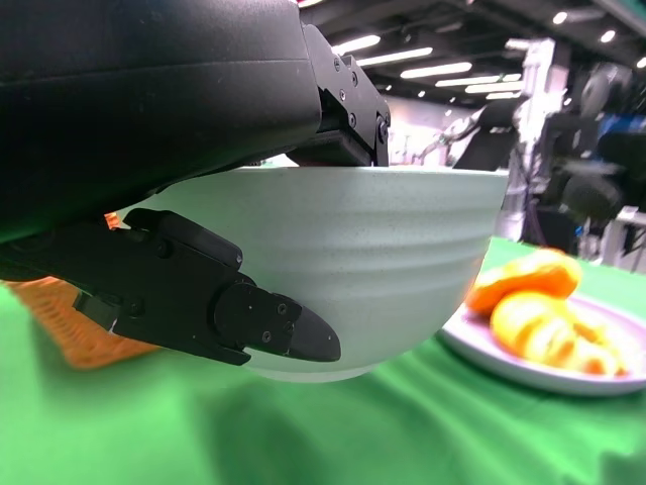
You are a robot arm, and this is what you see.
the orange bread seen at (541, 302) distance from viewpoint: 338 mm
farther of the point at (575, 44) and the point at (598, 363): The point at (575, 44)
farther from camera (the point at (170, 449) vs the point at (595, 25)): The point at (595, 25)
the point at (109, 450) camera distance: 214 mm
